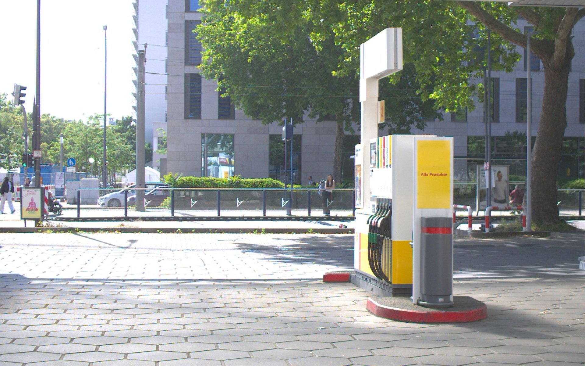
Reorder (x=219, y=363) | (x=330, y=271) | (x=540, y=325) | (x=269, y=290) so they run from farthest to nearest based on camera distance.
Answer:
(x=330, y=271), (x=269, y=290), (x=540, y=325), (x=219, y=363)

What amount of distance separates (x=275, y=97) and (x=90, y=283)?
48883mm

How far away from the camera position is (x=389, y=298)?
11.9 meters

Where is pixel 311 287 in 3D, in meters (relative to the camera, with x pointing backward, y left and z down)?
(-13.96, -0.28, 1.44)

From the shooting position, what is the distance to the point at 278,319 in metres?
10.8

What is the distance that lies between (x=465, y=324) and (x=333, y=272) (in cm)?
643

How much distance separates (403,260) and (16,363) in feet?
16.4

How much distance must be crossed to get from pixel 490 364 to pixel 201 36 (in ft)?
231

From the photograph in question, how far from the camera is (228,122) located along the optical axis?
77.2 metres

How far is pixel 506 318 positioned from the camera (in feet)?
36.2

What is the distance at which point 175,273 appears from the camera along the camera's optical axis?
1613 centimetres

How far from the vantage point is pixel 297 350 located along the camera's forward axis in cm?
874

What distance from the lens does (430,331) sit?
10.1 m

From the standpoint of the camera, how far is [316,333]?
983 centimetres

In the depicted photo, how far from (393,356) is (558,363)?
1.30 m

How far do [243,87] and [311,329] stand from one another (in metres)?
54.6

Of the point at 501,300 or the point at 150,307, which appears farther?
the point at 501,300

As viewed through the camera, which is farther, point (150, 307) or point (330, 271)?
point (330, 271)

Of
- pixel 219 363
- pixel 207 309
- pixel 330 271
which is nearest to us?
pixel 219 363

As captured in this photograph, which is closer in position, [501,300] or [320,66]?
[501,300]

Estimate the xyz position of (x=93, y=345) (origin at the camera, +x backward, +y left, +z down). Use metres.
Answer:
(-9.06, 1.72, 1.43)

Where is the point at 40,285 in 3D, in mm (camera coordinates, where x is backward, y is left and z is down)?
(-13859, 3312, 1403)

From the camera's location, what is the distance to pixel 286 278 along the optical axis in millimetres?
15456
